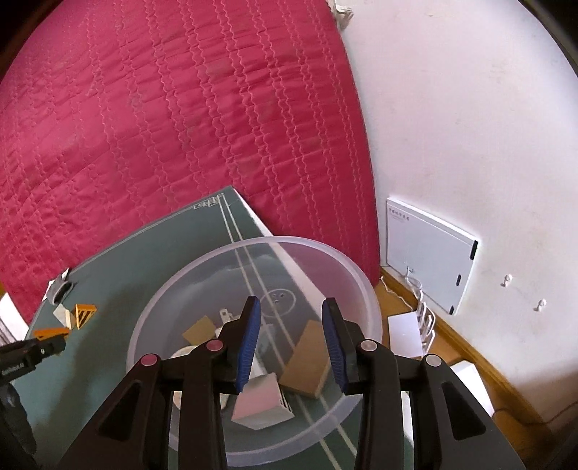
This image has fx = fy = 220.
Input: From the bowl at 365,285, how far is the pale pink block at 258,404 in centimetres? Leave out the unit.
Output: 11.6
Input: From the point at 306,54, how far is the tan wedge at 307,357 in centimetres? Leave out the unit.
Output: 76.3
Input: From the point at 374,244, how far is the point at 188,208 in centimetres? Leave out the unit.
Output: 76.4
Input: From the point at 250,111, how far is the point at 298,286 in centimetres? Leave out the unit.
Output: 53.6
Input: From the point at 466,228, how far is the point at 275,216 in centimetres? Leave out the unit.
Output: 59.6
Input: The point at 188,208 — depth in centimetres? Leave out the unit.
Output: 54.9
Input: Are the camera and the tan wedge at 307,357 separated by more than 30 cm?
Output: No
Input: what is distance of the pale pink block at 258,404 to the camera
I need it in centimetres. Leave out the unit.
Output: 10.4
